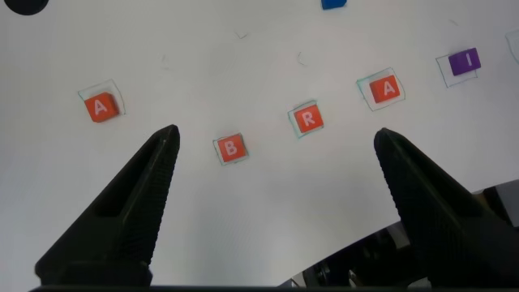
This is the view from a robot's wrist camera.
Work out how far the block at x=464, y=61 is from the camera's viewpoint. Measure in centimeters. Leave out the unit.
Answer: 35.9
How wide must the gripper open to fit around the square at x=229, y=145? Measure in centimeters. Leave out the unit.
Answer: 3.6
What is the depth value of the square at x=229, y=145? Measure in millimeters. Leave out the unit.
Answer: 341
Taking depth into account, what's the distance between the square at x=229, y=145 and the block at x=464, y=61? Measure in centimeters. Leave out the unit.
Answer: 34.3
